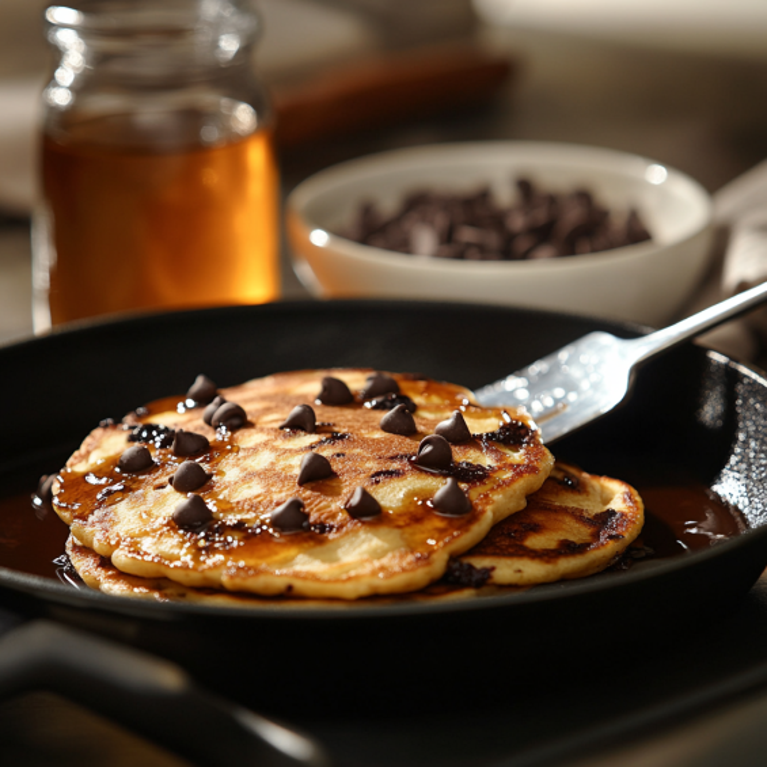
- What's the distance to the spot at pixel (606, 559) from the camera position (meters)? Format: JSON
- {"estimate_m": 0.303}
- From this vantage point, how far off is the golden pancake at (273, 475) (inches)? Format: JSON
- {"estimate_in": 12.4}
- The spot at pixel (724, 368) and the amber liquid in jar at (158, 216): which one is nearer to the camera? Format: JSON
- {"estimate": "spot at pixel (724, 368)"}
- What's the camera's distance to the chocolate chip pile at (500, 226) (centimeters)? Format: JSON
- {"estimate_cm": 49.1}
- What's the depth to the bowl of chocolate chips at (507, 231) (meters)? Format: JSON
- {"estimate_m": 0.488}
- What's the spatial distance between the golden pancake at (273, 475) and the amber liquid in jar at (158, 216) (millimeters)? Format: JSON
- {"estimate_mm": 145}
